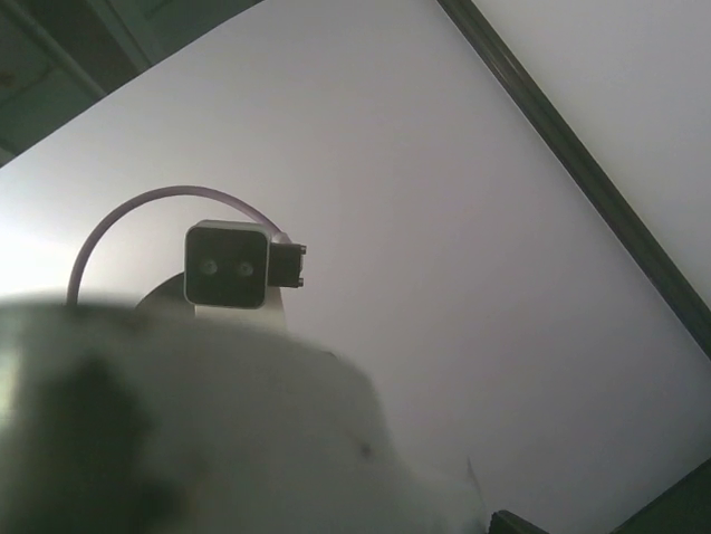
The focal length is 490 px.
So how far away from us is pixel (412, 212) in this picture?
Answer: 29.7in
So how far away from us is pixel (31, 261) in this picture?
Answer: 28.5in
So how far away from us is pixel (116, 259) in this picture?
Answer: 28.6in
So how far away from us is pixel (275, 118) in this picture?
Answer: 30.1in
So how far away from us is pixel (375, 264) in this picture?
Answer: 29.2in
